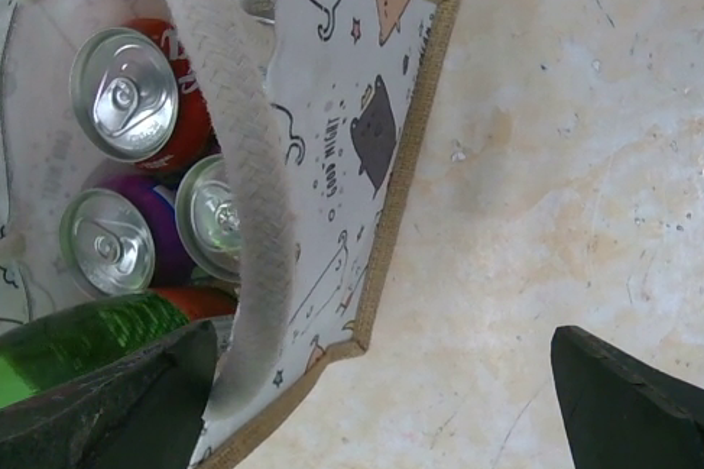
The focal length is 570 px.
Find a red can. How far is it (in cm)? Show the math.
Location: (136, 97)
Opposite edges: (109, 29), (166, 173)
Span in the image = √((166 − 109)² + (173 − 29)²) = 155 px
Actual span ≈ 6.2 cm
Depth = focal length × actual span / span in the image = 570 × 6.2 / 155 = 22.8 cm
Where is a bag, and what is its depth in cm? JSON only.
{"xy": [320, 151], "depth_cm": 20.7}
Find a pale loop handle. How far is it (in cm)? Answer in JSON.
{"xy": [217, 32], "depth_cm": 9.7}
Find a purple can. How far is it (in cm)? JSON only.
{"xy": [120, 242], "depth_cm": 25.0}
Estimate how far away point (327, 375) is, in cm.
37.4
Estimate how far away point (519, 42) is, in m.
0.29
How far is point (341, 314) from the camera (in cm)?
31.5
